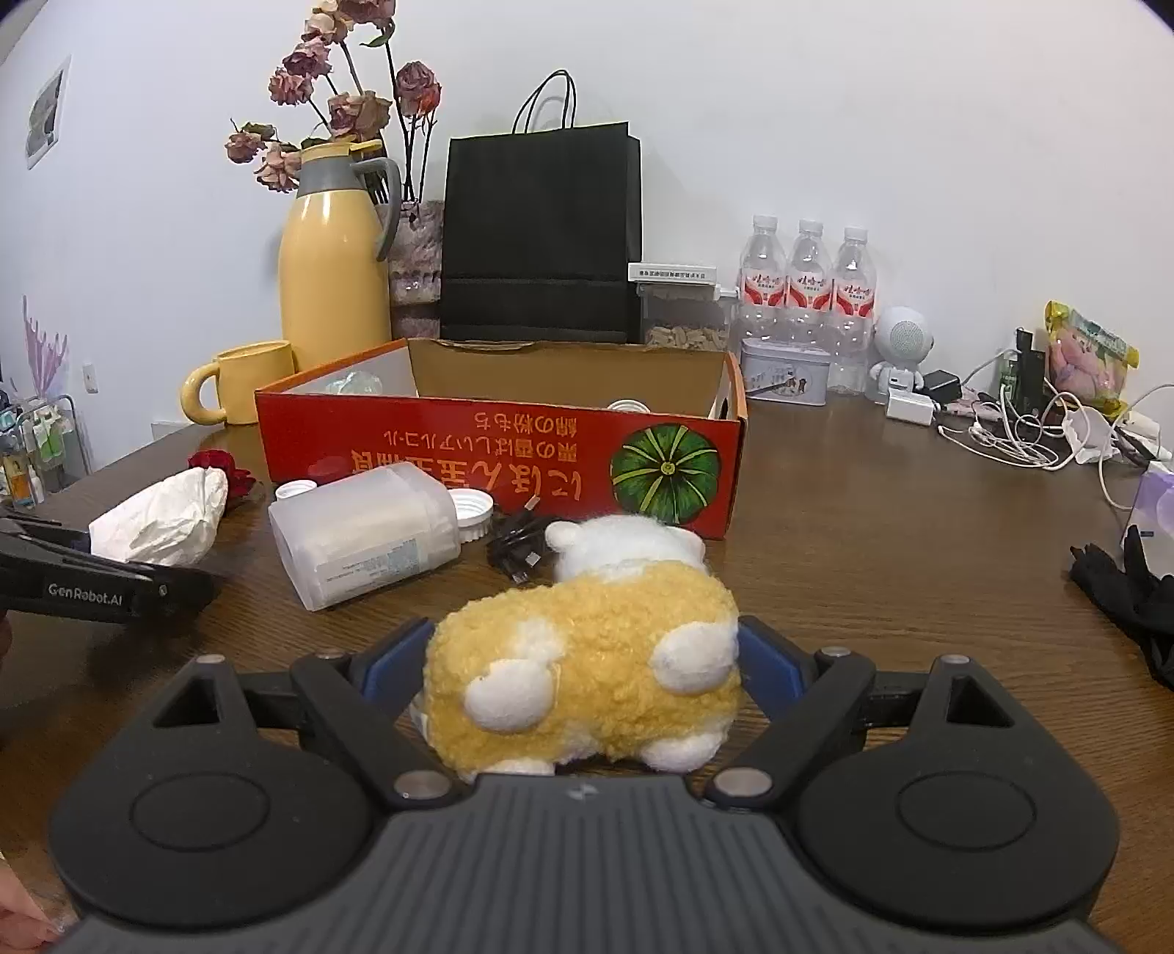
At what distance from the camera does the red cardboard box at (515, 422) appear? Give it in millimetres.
Maybe 298 millimetres.

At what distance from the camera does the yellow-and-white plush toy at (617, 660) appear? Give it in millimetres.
Maybe 120 millimetres.

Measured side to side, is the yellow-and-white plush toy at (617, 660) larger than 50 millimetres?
Yes

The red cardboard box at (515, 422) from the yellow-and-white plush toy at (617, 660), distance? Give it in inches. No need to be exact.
Approximately 8 inches.

